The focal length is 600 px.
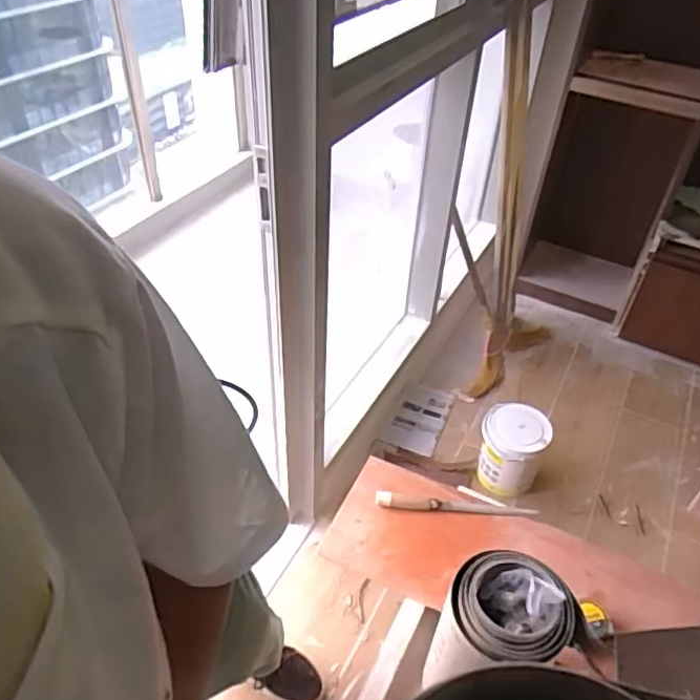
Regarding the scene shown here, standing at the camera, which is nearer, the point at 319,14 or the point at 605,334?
the point at 319,14

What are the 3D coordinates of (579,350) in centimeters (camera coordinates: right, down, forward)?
(85.7, 0.0, 220.3)

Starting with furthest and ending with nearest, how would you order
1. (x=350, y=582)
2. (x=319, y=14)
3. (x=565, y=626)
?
(x=350, y=582)
(x=319, y=14)
(x=565, y=626)

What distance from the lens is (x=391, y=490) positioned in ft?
3.90

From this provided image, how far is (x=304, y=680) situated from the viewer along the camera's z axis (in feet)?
4.16

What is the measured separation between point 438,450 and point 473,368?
396 millimetres

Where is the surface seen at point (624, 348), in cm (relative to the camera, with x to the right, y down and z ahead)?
(104.6, -0.4, 224.1)

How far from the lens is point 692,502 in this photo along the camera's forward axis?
68.00 inches

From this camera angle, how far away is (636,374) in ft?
7.00

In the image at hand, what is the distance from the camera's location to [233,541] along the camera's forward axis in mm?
341

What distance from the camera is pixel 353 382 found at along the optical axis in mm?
1793

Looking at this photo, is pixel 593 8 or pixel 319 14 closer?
pixel 319 14

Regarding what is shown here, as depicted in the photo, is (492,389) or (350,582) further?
(492,389)

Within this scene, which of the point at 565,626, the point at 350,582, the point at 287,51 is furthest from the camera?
the point at 350,582

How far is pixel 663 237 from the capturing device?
79.13 inches

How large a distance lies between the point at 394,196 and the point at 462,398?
69.6 cm

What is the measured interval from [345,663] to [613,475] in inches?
37.60

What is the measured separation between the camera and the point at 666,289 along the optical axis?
2.11 m

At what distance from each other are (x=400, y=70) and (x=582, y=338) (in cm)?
148.1

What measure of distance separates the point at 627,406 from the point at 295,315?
1.36 m

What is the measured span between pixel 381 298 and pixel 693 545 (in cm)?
109.7

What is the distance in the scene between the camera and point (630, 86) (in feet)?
6.62

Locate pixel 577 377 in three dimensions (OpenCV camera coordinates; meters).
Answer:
(0.804, 0.096, 2.086)
